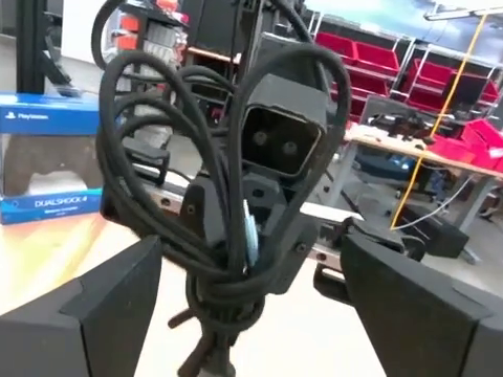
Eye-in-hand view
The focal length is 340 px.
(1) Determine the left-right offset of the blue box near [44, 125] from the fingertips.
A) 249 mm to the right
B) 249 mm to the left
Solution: B
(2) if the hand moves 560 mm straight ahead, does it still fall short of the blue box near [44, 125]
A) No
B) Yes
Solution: A
